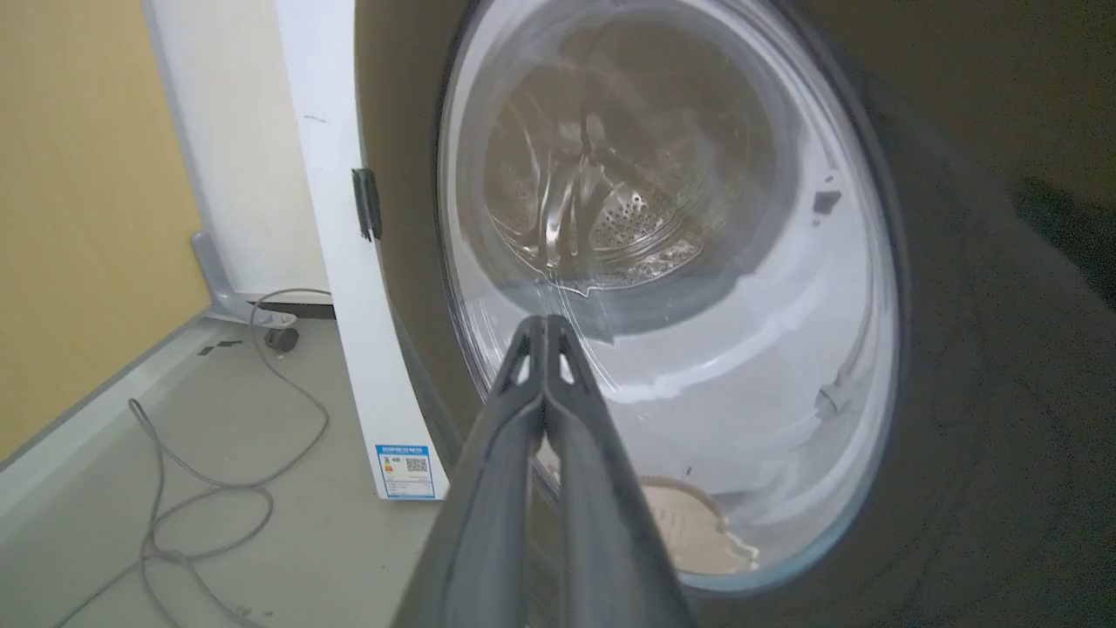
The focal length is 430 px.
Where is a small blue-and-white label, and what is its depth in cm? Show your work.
Location: (406, 472)
Edge pixels: (381, 471), (432, 471)
Size in pixels = 432 - 381 = 51 px
True size ~ 7.1 cm
Distance from the camera = focal length * true size / size in pixels = 430 * 7.1 / 51 = 59.9 cm
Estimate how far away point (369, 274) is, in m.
0.436
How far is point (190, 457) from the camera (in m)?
0.703
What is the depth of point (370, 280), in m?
0.439
